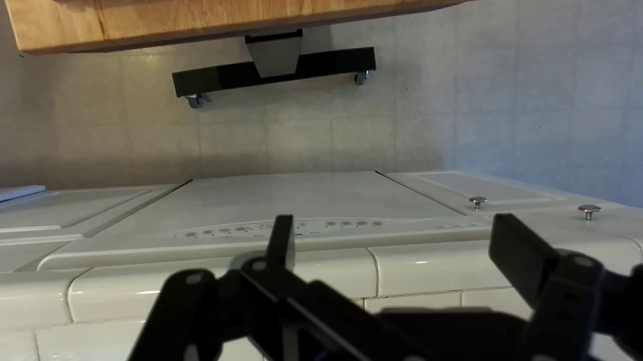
Could you check which is nearer to the camera, the surface at column 76, row 192 or the surface at column 458, row 123? Reply in plain English.
The nearer one is the surface at column 76, row 192.
what is distance of the surface at column 206, row 46 to the camera
Report lengths in centimetres. Reply in plain English.
About 117.9 cm.
How far from the camera would you say the surface at column 95, row 20 is in centimetres? Reply in plain English.
Approximately 45.2 cm.
how far is the surface at column 76, row 192 from the surface at column 600, row 72 in real life
Report lengths in centimetres. Reply in plain English.
Best guess: 172.8 cm.
depth from camera for the surface at column 600, row 72
Report lengths in centimetres. Reply in plain English.
Around 130.7 cm.
Range to the surface at column 130, row 283 in centimetres? Reply in plain English.
Around 37.6 cm.
